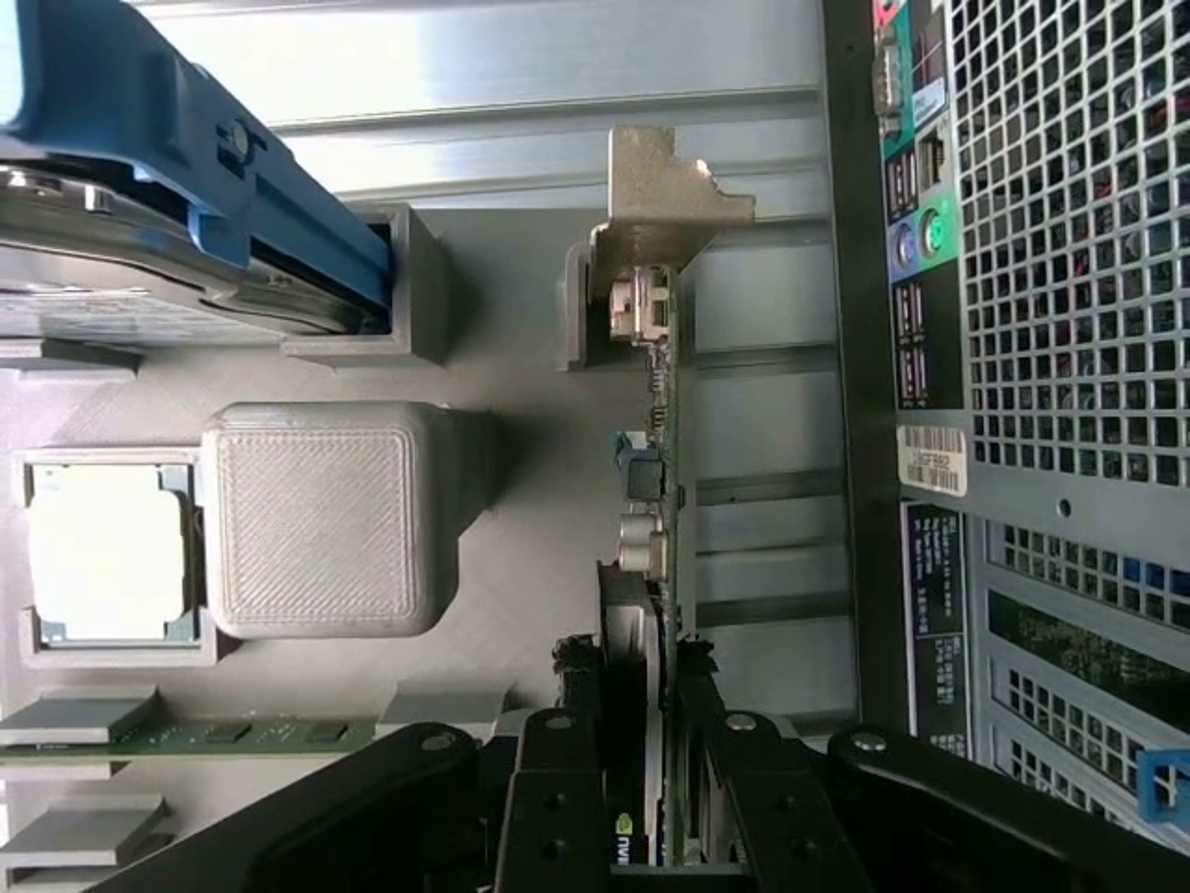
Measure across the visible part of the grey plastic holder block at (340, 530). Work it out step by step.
Real size ≈ 2.8 cm
Endpoints: (339, 402), (342, 637)
Size in the image = √((342 - 339)² + (637 - 402)²) = 235 px
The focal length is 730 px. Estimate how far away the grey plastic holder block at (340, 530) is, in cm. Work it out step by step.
Depth = focal length × real size / size in the image = 730 × 2.8 / 235 = 8.7 cm
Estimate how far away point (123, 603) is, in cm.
21.0
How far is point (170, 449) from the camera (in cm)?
21.3
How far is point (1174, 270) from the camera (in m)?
0.113
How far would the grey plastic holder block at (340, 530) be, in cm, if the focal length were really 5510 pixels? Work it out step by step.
Depth = focal length × real size / size in the image = 5510 × 2.8 / 235 = 65.7 cm
